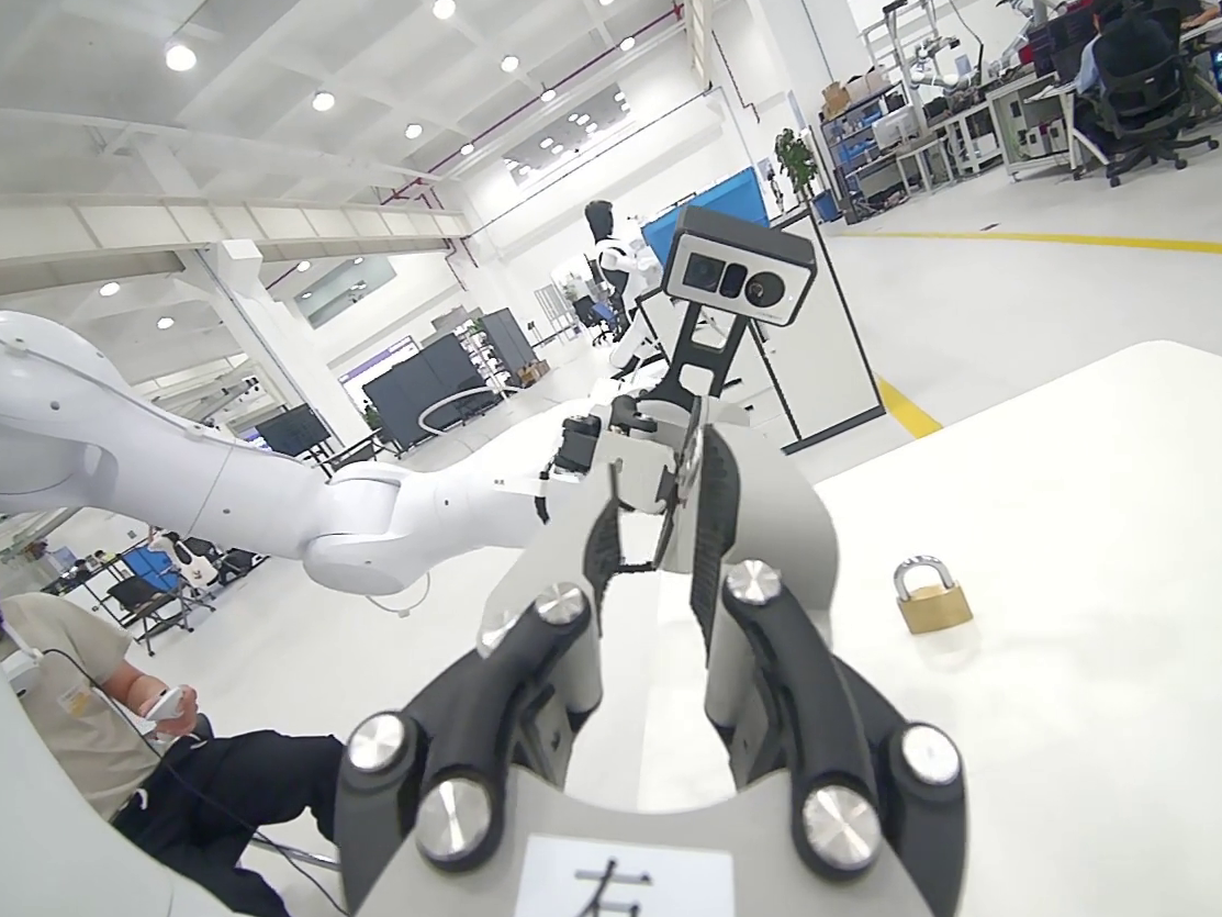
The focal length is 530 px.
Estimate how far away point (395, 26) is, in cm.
404.2
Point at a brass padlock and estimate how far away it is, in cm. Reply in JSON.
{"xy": [932, 610], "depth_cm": 37.4}
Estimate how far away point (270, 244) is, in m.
5.219
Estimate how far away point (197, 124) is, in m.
3.943
